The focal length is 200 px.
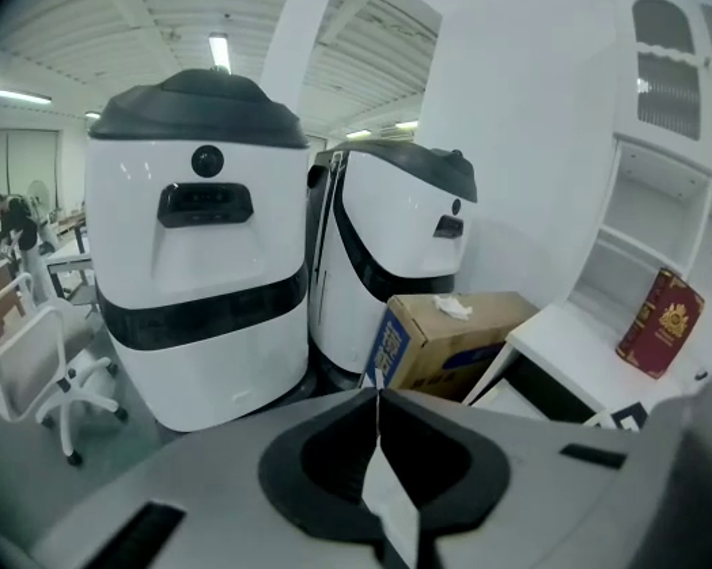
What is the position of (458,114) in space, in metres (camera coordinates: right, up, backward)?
(0.562, 0.980, -0.887)

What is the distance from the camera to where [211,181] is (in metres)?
0.299

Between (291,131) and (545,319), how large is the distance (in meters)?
0.681

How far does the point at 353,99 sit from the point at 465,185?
13.318 feet

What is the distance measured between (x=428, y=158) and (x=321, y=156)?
472mm

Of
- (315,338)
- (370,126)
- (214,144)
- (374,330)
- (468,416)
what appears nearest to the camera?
(468,416)

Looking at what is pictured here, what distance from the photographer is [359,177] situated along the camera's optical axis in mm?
596

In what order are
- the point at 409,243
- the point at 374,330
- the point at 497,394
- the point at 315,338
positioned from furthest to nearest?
the point at 315,338
the point at 374,330
the point at 409,243
the point at 497,394

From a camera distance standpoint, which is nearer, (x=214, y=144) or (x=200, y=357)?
(x=214, y=144)

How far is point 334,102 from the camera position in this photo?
3.331 meters

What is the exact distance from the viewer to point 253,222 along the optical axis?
39.1 centimetres

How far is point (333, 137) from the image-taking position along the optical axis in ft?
16.823

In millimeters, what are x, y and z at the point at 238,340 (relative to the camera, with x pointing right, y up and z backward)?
(-284, -132, -456)

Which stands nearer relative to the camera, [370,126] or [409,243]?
[409,243]

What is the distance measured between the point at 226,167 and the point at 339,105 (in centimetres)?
466.7

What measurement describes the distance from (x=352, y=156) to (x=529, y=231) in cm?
75.8

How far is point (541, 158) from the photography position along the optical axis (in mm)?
571

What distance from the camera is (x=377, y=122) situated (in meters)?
3.924

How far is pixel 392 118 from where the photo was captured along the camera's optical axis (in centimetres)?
355.4

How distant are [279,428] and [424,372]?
0.434m

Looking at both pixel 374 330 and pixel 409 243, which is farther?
pixel 374 330

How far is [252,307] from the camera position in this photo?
0.457 metres

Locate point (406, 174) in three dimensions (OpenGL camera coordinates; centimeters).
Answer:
(13.5, 30.4, -51.3)
